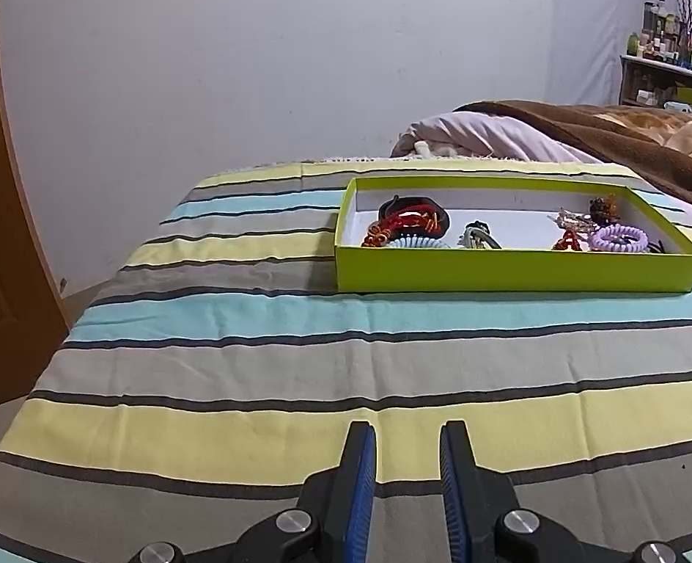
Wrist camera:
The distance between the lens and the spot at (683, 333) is 239 millimeters.
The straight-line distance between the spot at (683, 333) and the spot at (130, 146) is 1338 millimeters.
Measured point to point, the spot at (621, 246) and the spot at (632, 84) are 2459 millimeters apart.
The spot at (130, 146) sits 1169 millimeters from the camera.
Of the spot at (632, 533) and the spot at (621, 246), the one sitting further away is the spot at (621, 246).
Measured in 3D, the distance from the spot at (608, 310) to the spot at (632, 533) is 170 millimeters.
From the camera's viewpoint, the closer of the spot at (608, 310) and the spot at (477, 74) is the spot at (608, 310).
